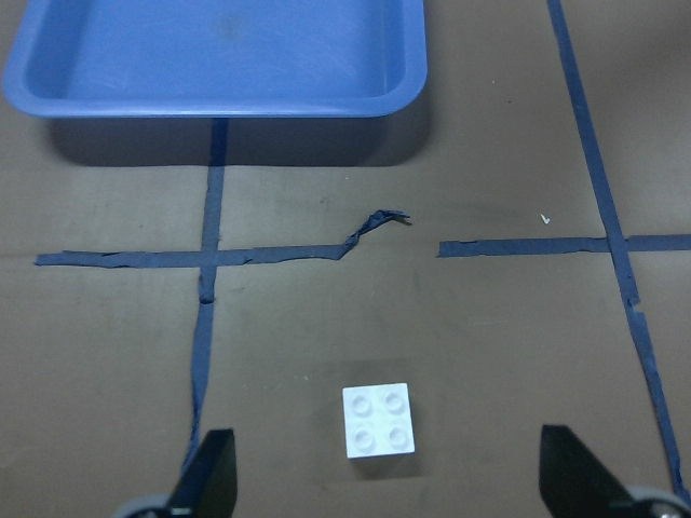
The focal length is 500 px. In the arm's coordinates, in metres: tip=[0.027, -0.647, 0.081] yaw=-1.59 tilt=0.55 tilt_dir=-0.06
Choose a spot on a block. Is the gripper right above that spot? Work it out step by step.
Block: pixel (375, 409)
Where the gripper would land: (373, 459)
Error right in the image ≈ 0.002 m
Error up in the image ≈ 0.021 m
Image right, in the arm's axes = (cos(yaw), sin(yaw)) = (cos(-1.59), sin(-1.59)) = (-0.019, -1.000)
Image up, in the arm's axes = (-sin(yaw), cos(yaw)) = (1.000, -0.019)
Move = error right * image right + error up * image up = 0.002 * (-0.019, -1.000) + 0.021 * (1.000, -0.019) = (0.021, -0.002) m
New position = tip + move = (0.027, -0.647) + (0.021, -0.002) = (0.048, -0.649) m
Distance to move = sqrt(0.021^2 + (-0.002)^2) = 0.021 m
Lined up (within 0.02 m)? 0.021 >= 0.02, so no
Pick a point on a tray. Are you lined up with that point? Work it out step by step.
Tray: pixel (87, 58)
Where the gripper would land: (373, 459)
Error right in the image ≈ -0.186 m
Error up in the image ≈ 0.258 m
Image right, in the arm's axes = (cos(yaw), sin(yaw)) = (cos(-1.59), sin(-1.59)) = (-0.019, -1.000)
Image up, in the arm's axes = (-sin(yaw), cos(yaw)) = (1.000, -0.019)
Move = error right * image right + error up * image up = -0.186 * (-0.019, -1.000) + 0.258 * (1.000, -0.019) = (0.262, 0.181) m
New position = tip + move = (0.027, -0.647) + (0.262, 0.181) = (0.289, -0.466) m
Distance to move = sqrt(0.262^2 + 0.181^2) = 0.318 m
Lined up (within 0.02 m)? 0.318 >= 0.02, so no
